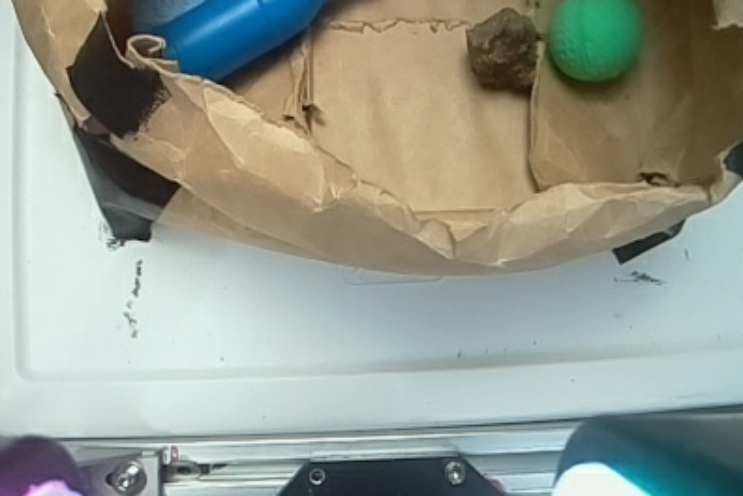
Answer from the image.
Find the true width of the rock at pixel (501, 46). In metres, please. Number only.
0.030
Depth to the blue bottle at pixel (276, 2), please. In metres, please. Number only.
0.271
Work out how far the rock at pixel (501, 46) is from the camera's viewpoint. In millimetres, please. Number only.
262
